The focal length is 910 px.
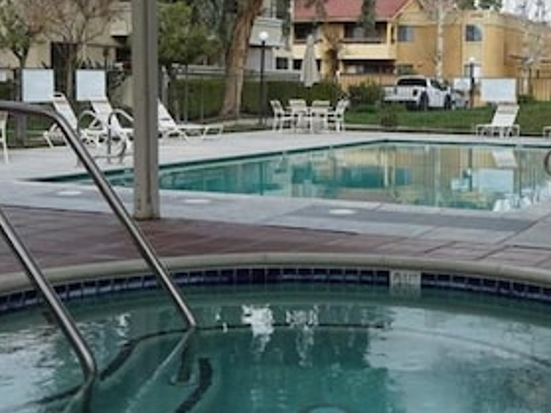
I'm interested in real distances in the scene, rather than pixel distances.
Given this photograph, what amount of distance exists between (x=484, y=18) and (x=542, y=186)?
111ft

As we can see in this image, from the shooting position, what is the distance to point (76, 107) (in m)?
20.6

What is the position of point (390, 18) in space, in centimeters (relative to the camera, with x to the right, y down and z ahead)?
(568, -931, 4446)

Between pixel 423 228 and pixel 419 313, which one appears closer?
pixel 419 313

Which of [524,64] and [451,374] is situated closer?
[451,374]

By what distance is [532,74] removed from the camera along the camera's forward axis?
43.4 m

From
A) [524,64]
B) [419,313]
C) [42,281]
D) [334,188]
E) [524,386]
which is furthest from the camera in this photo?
[524,64]

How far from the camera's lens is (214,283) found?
557 cm

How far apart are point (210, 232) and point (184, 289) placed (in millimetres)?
1250

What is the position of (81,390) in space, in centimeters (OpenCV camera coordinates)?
(-82, 77, 396)

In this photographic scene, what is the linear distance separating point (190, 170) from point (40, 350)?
846cm

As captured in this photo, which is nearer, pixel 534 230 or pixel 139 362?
pixel 139 362

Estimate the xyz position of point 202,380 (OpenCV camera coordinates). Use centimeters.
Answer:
(-33, 79, 424)

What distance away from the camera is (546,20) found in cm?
4035

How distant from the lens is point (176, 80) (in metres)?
24.6

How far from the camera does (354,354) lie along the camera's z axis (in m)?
4.60

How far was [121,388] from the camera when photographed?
4078 mm

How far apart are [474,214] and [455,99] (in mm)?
28086

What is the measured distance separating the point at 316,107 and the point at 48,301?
1813 cm

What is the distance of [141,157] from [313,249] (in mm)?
1871

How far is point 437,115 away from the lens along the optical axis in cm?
2559

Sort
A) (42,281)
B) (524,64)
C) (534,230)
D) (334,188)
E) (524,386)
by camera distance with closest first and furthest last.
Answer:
(42,281) < (524,386) < (534,230) < (334,188) < (524,64)

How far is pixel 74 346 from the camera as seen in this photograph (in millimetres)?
3486
